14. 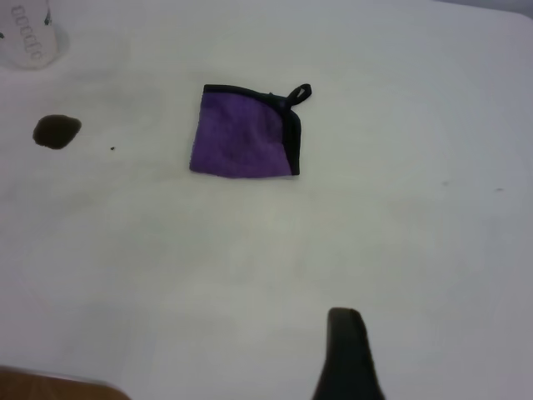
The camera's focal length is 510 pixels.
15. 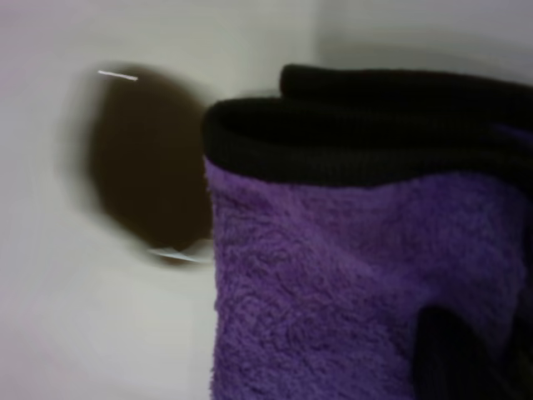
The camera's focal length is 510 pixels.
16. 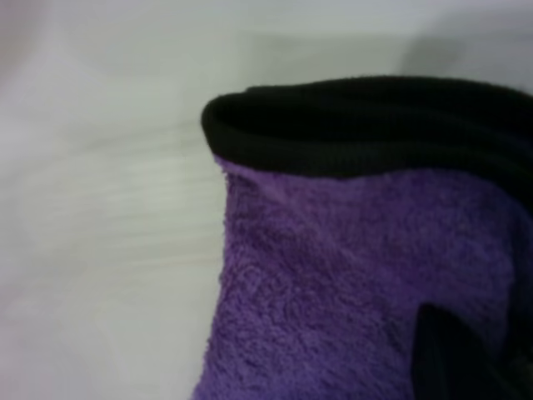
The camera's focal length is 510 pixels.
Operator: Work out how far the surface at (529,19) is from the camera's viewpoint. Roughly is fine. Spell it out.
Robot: twelve centimetres
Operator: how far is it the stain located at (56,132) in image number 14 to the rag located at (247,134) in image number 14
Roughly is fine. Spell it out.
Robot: twenty-two centimetres
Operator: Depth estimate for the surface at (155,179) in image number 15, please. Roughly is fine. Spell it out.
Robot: fourteen centimetres
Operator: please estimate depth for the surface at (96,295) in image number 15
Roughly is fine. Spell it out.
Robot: fifteen centimetres
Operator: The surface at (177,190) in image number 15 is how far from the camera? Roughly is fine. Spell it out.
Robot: fourteen centimetres
